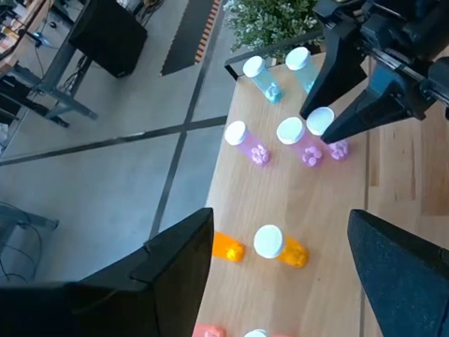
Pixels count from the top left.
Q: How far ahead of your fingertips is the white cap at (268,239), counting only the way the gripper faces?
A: ~11.6 cm
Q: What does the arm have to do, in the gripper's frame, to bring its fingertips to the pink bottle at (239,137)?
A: left: 3.1 cm, down: 2.1 cm, forward: 21.9 cm
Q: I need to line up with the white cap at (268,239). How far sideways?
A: left: 0.3 cm
